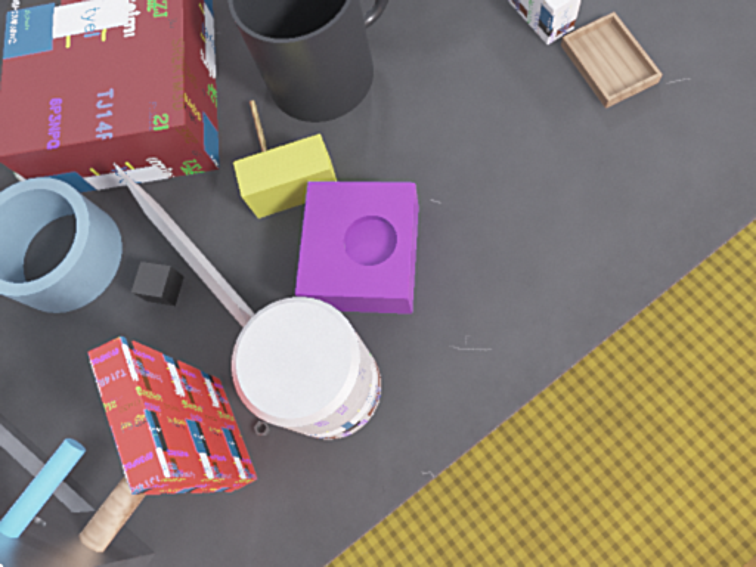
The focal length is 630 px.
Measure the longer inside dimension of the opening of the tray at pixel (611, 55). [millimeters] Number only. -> 63
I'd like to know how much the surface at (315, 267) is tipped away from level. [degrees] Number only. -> 0
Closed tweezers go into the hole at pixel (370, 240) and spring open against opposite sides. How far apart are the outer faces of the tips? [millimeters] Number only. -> 38
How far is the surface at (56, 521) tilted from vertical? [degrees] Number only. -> 0
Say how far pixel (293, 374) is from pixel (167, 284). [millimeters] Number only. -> 174
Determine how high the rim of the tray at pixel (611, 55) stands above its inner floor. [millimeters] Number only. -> 8
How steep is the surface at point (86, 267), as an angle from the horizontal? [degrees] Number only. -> 90
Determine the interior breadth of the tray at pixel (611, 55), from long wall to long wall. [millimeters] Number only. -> 42
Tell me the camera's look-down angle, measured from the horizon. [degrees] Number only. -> 71
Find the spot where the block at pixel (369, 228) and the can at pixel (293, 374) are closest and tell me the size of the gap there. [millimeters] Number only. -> 20
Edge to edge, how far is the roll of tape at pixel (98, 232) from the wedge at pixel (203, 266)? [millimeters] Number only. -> 26
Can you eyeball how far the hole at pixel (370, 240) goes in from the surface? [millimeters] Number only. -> 8
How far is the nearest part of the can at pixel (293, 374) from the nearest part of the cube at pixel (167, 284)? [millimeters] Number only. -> 104
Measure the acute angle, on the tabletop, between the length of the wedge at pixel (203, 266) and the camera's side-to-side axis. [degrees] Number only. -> 48
